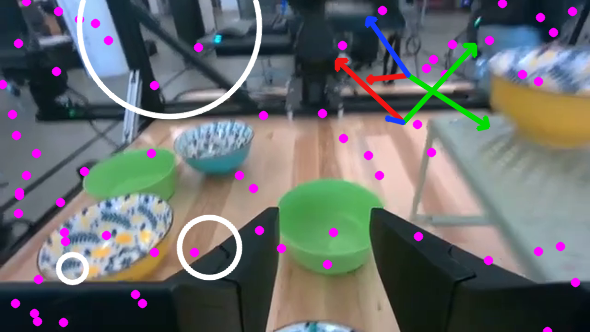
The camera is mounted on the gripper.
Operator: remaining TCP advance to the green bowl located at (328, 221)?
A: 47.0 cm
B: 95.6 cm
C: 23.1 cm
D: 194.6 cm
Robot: C
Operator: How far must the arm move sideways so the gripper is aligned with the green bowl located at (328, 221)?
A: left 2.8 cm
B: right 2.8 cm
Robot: B
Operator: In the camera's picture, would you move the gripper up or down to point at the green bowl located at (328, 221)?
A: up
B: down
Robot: B
